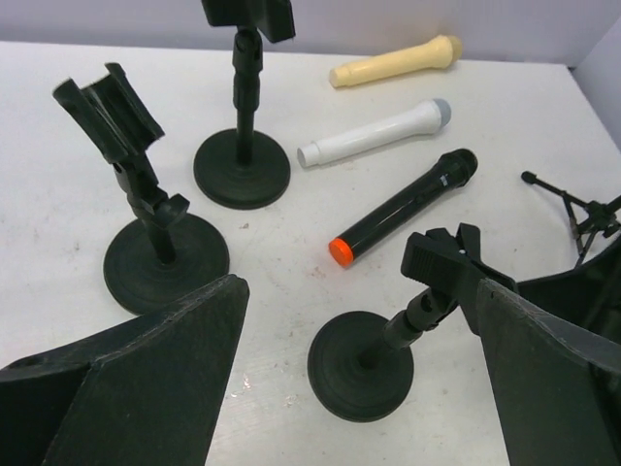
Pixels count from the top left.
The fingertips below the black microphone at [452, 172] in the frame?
Yes.

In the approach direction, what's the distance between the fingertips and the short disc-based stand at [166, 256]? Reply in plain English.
The remaining forward travel before the fingers are even with the short disc-based stand at [166, 256] is 15.4 cm.

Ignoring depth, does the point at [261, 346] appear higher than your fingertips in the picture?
No.

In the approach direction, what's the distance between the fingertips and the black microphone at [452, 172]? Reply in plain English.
The remaining forward travel before the fingers are even with the black microphone at [452, 172] is 32.8 cm.

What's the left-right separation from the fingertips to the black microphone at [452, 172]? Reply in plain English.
Seen from the wrist camera, the black microphone at [452, 172] is offset from the fingertips by 10.2 cm to the right.

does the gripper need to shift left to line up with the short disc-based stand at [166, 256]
yes

